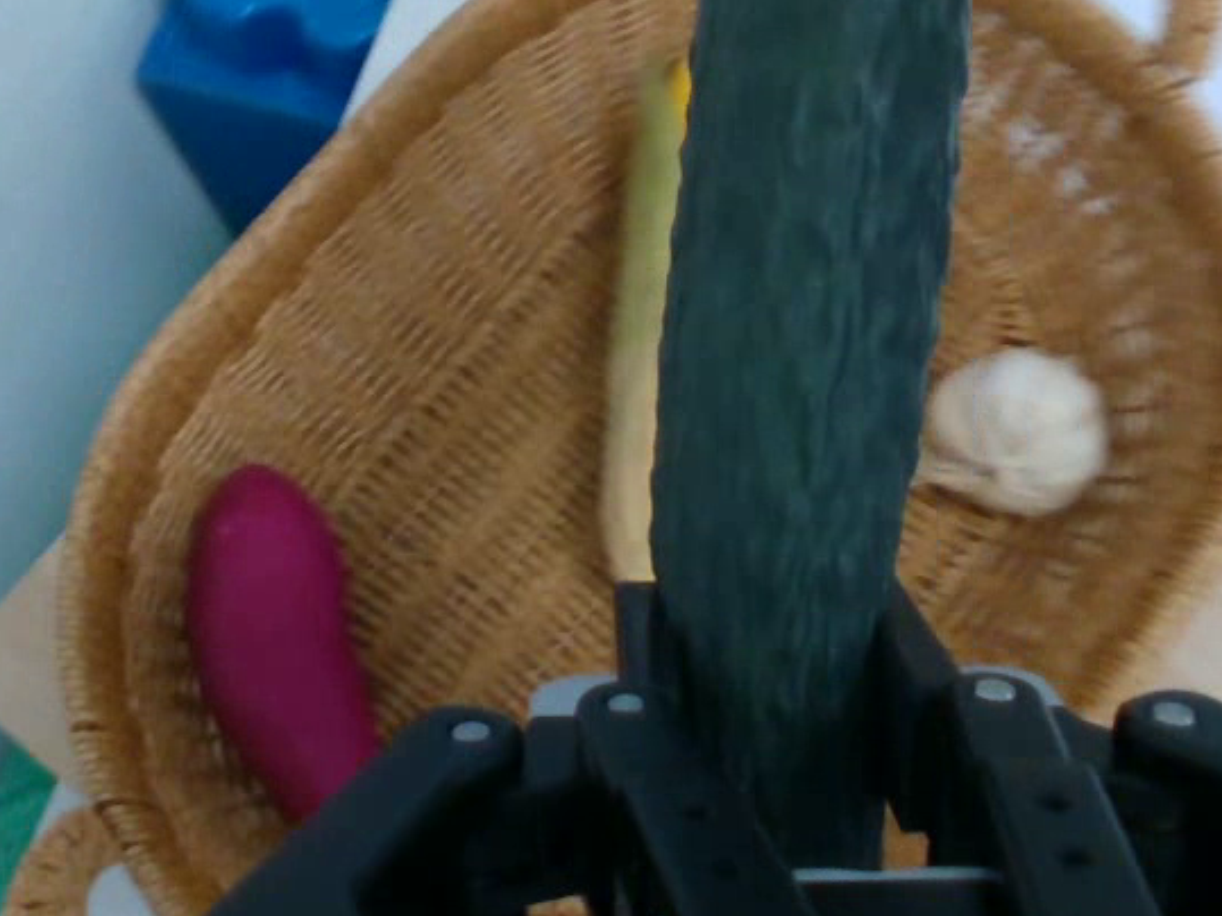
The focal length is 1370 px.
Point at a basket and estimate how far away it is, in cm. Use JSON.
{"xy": [425, 345], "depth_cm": 45.2}
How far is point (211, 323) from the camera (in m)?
0.402
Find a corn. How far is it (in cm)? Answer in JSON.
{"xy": [640, 370], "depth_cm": 39.8}
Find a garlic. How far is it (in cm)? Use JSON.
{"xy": [1014, 431], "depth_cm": 38.8}
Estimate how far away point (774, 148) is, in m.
0.148
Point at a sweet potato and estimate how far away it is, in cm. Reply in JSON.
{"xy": [279, 642], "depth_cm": 39.0}
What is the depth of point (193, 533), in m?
0.409
